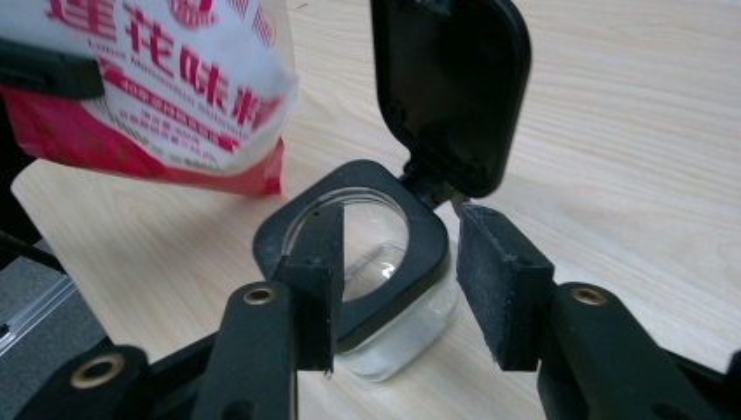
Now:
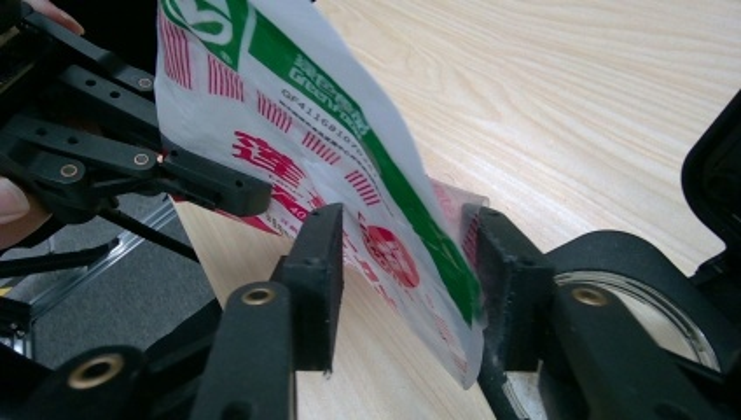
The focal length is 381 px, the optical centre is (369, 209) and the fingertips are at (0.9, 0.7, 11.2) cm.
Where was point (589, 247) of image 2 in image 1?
[340, 173]
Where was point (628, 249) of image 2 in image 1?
[364, 169]
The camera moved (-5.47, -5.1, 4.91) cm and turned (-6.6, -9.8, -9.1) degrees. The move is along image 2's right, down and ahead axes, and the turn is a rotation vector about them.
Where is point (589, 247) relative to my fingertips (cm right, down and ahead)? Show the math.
Same point in image 1: (340, 173)
Lens distortion: small
With the camera's turn undone = (340, 173) rotated by (6.6, 9.8, 9.1) degrees = (415, 129)
Shift in x = 415 - 589 = -174 px
Pixels from centre = 415 - 369 = 46 px
Depth = (focal length × move right - pixels from centre × move ahead) / shift = (381 × (-5.47) - 46 × 4.91) / (-174) = (-2084.07 - 225.86) / (-174) = -2309.93 / (-174) = 13.3 cm
Right of the camera = (x - centre x) × depth / focal length = (589 - 369) × 13.3 / 381 = 7.7 cm
Down from the camera = (y - centre y) × depth / focal length = (247 - 209) × 13.3 / 381 = 1.3 cm
Offset = (right, down, depth) - fingertips = (7.7, 1.3, 13.3) - (0.9, 0.7, 11.2) = (6.8, 0.6, 2.1) cm
Is that point where the fingertips would close? no
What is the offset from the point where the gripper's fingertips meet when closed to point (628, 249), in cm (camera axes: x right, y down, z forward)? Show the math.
Same point in image 1: (364, 169)
Lens distortion: small
With the camera's turn undone = (364, 169) rotated by (6.6, 9.8, 9.1) degrees = (440, 128)
Shift in x = 440 - 628 = -188 px
Pixels from centre = 440 - 369 = 71 px
Depth = (focal length × move right - pixels from centre × move ahead) / shift = (381 × (-5.47) - 71 × 4.91) / (-188) = (-2084.07 - 348.61) / (-188) = -2432.68 / (-188) = 12.9 cm
Right of the camera = (x - centre x) × depth / focal length = (628 - 369) × 12.9 / 381 = 8.8 cm
Down from the camera = (y - centre y) × depth / focal length = (249 - 209) × 12.9 / 381 = 1.4 cm
Offset = (right, down, depth) - fingertips = (8.8, 1.4, 12.9) - (0.9, 0.7, 11.2) = (7.9, 0.7, 1.7) cm
Is that point where the fingertips would close? no
